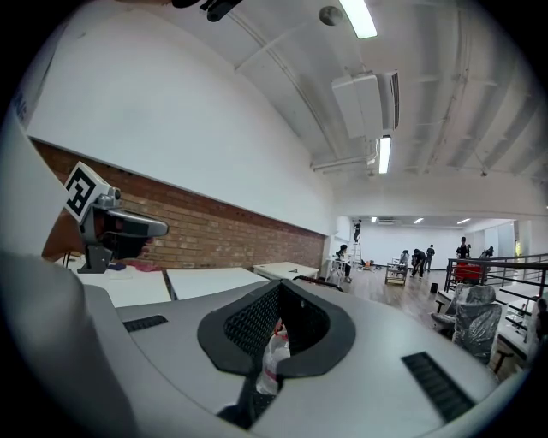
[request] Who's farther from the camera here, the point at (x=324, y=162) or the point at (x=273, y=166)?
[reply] Probably the point at (x=324, y=162).
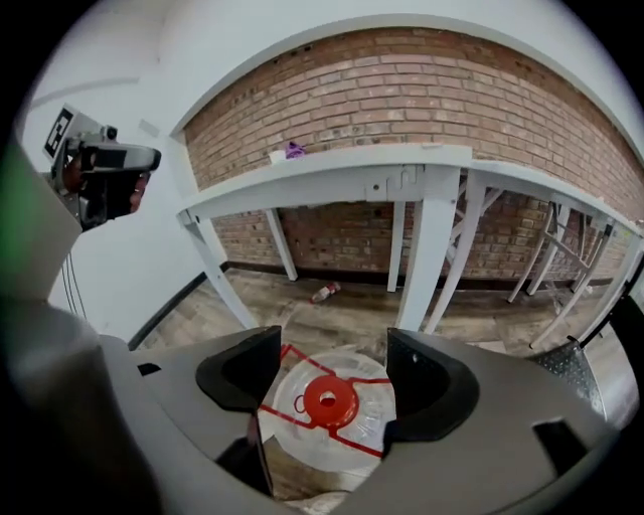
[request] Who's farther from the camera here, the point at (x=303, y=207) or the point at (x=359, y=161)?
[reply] Probably the point at (x=303, y=207).
